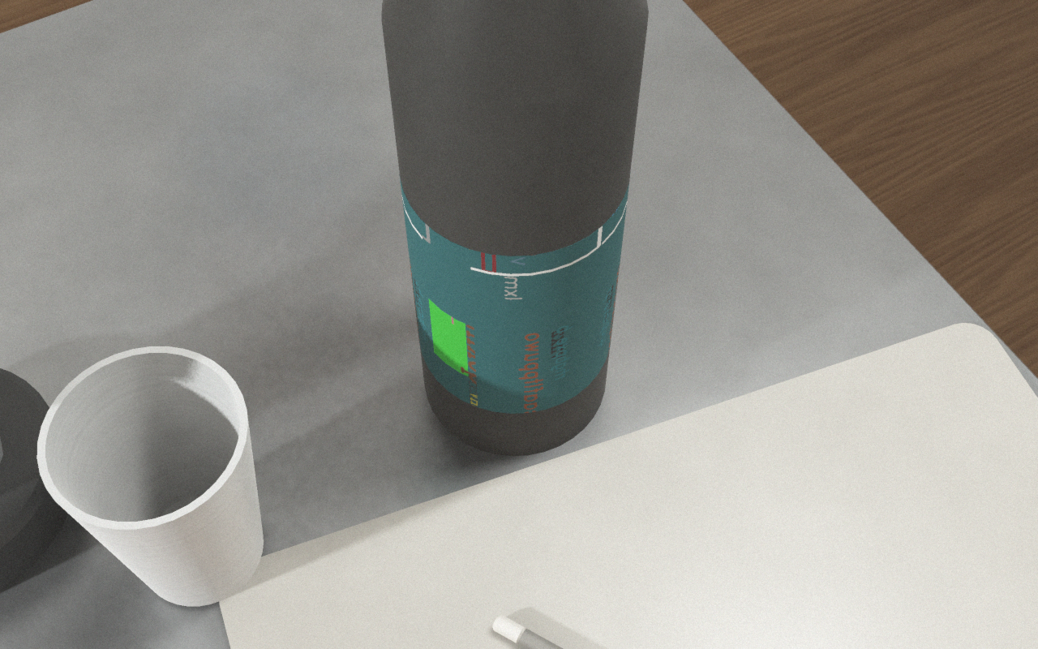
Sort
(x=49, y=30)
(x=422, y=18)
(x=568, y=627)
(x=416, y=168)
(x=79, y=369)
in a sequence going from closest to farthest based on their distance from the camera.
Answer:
1. (x=422, y=18)
2. (x=416, y=168)
3. (x=568, y=627)
4. (x=79, y=369)
5. (x=49, y=30)

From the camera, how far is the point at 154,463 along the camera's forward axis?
21.16 inches

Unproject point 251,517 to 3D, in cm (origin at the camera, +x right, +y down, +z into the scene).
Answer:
(-10.9, 7.9, 51.0)

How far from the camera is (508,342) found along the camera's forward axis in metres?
0.502

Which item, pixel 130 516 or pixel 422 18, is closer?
pixel 422 18

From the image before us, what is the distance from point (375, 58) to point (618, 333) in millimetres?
231

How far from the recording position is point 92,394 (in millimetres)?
489

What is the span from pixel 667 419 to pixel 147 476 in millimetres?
237

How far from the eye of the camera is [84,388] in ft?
1.586

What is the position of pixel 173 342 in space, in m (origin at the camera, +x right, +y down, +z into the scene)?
(-0.170, 0.009, 0.617)

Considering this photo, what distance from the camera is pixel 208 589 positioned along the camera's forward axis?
1.718ft

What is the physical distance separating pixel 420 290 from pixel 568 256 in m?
0.077

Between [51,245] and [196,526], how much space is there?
0.251 m

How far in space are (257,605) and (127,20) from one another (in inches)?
15.00

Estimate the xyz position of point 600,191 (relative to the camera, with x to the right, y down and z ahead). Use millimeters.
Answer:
(29, -47, 442)

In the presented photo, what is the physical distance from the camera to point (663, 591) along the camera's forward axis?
1.786ft

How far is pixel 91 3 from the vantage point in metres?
0.750

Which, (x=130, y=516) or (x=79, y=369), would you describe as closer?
(x=130, y=516)

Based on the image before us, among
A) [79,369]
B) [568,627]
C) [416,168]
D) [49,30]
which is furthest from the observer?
[49,30]

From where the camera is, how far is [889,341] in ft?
2.029

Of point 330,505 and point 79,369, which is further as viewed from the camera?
point 79,369

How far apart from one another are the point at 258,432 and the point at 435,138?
229 millimetres

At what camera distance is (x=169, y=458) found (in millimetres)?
540
